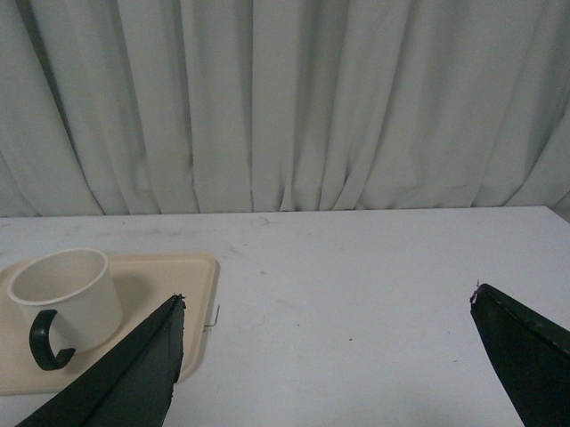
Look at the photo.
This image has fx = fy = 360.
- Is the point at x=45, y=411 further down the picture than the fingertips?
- Yep
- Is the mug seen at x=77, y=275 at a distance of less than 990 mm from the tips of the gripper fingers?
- Yep
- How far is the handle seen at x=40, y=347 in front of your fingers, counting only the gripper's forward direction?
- 14 cm
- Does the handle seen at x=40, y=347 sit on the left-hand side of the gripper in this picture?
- Yep
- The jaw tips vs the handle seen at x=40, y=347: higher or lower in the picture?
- Higher
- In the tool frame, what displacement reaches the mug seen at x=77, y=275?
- Left 26 cm, then down 21 cm, then forward 26 cm
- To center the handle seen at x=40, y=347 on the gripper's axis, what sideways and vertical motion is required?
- Left 23 cm, then down 19 cm
